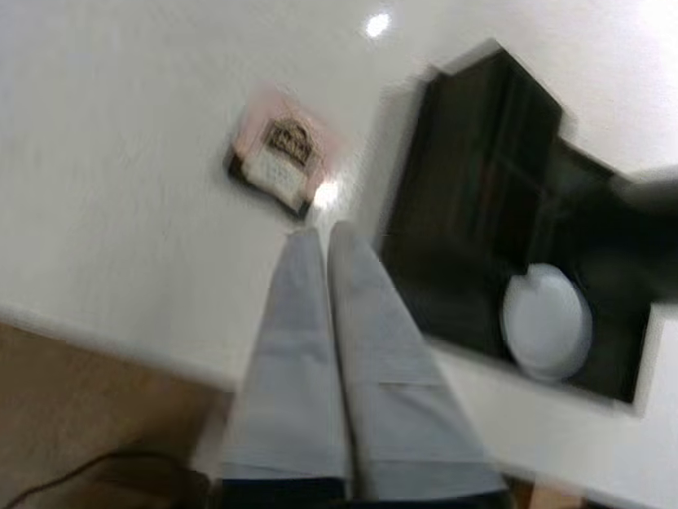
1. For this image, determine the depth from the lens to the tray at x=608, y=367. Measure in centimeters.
62 cm
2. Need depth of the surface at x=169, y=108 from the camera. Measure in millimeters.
424 mm
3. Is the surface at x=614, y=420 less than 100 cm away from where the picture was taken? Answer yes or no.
yes
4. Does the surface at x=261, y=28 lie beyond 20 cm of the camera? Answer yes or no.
yes
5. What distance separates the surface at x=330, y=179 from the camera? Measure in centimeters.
49 cm
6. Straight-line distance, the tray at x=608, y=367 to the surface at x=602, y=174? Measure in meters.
0.22 m
